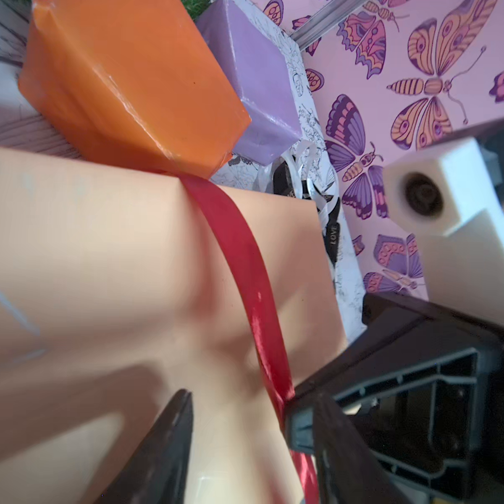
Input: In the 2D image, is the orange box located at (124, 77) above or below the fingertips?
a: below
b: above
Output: b
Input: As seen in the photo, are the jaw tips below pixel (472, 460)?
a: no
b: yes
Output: a
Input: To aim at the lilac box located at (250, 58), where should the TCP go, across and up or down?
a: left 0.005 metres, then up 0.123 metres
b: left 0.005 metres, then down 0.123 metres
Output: a
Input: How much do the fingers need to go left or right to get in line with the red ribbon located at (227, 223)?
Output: left 0.012 metres
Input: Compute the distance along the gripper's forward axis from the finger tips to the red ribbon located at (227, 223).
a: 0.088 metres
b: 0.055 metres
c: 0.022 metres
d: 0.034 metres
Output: b
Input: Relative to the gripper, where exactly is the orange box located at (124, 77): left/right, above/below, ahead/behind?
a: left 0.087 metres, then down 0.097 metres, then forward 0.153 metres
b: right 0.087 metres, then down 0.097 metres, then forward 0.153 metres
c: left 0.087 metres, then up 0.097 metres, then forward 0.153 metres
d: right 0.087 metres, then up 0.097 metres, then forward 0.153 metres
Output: c
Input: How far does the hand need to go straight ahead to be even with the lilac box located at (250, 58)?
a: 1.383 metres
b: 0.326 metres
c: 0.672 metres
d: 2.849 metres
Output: b
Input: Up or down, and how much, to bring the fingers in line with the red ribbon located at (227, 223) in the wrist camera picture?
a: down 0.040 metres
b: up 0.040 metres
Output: b
